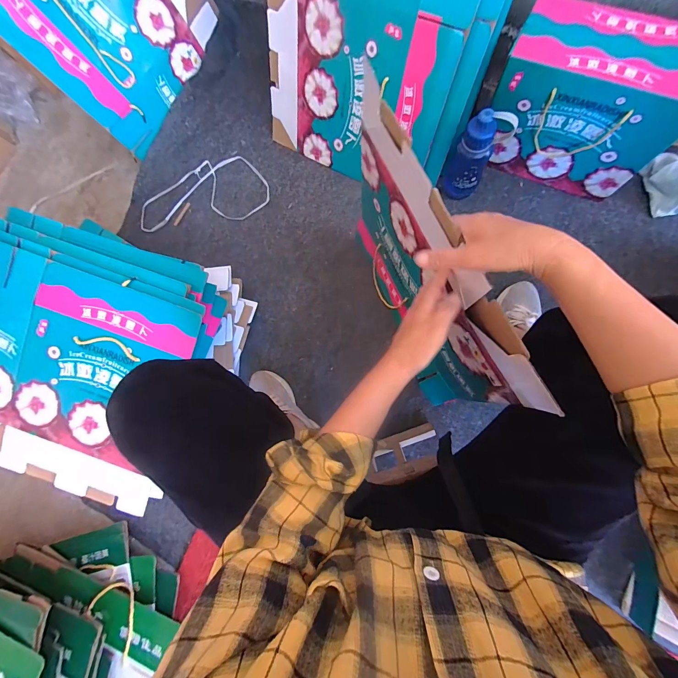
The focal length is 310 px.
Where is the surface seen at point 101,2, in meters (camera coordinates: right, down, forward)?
(-0.549, -0.779, 0.709)

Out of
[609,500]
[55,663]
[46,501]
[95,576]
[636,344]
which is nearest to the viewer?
[636,344]

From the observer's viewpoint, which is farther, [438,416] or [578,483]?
[438,416]

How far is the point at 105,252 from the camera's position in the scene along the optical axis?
2.060 ft

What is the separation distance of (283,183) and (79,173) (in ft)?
2.48

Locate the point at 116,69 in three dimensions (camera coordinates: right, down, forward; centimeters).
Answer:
(-56.2, -68.0, 77.1)

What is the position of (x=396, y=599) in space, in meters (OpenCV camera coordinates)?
(0.043, 0.192, 0.225)

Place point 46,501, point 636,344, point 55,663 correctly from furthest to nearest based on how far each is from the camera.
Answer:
point 46,501, point 55,663, point 636,344

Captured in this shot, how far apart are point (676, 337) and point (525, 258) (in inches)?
4.60

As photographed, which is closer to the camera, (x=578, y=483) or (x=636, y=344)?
(x=636, y=344)

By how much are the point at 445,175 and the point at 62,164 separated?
4.076 feet

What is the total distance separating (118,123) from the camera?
32.42 inches

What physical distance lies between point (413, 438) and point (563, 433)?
14.22 inches

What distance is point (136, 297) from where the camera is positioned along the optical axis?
60.8 centimetres

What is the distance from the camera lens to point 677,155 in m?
0.74

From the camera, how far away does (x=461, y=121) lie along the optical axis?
67.1 cm

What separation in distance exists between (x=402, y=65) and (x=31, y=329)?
910 millimetres

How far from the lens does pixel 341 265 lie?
81.8cm

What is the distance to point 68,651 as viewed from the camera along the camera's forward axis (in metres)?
0.59

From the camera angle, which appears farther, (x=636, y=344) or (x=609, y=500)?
(x=609, y=500)

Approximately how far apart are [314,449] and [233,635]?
142mm

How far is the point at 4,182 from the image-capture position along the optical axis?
1.05 meters

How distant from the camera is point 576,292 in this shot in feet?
0.84
